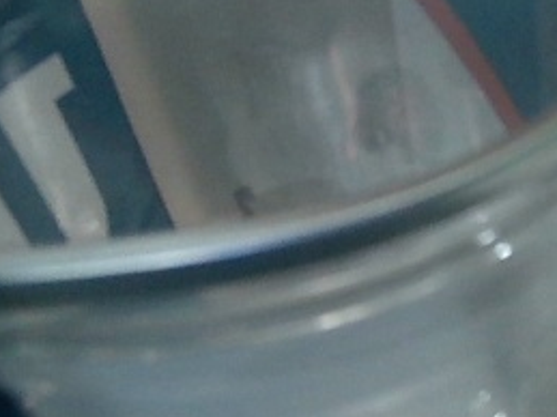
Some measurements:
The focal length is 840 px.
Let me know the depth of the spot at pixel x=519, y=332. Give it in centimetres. Approx. 6.1 centimetres
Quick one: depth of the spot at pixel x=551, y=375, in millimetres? Approx. 65 millimetres
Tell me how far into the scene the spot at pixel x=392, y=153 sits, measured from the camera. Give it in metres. Approx. 0.121 metres
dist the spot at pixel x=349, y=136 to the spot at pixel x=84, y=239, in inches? Approx. 1.5 inches
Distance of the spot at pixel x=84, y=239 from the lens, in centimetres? Approx. 12.0 centimetres
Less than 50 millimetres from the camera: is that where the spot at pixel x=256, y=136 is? No
